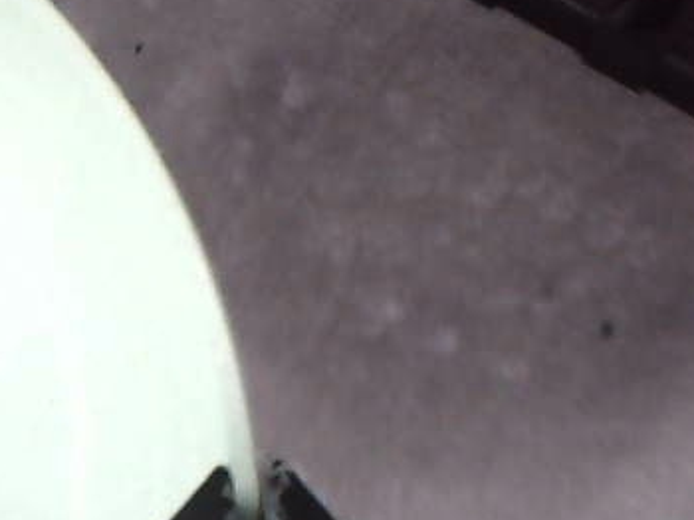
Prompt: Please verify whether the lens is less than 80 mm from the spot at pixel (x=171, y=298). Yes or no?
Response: No.

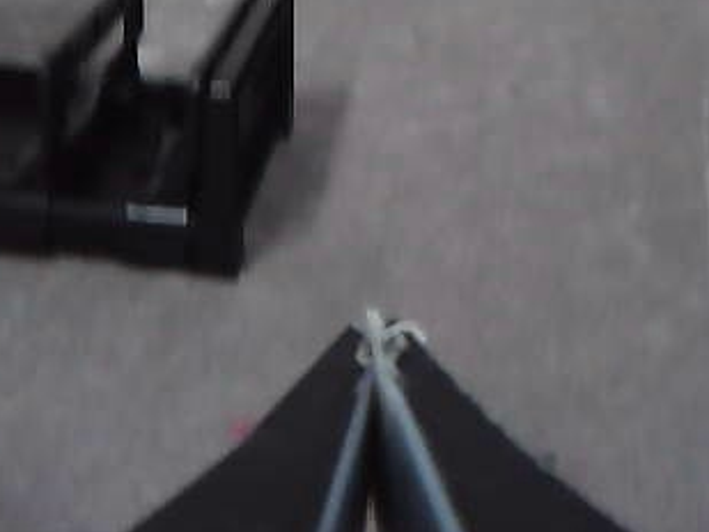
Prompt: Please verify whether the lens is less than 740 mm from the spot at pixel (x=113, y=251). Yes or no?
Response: Yes.

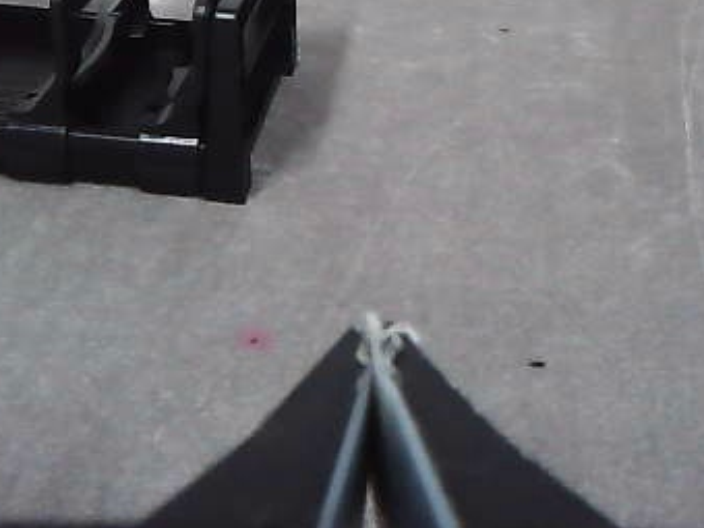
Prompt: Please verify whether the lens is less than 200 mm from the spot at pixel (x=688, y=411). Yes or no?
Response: No.

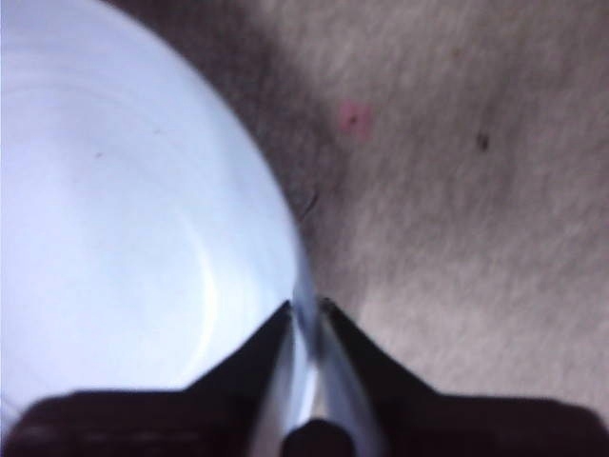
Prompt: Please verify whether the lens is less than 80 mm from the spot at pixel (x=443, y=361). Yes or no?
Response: No.

